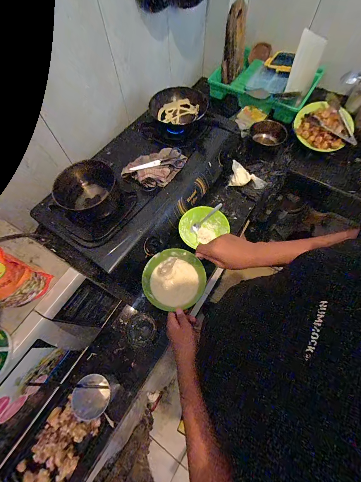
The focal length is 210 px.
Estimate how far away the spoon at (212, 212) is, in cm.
69.1
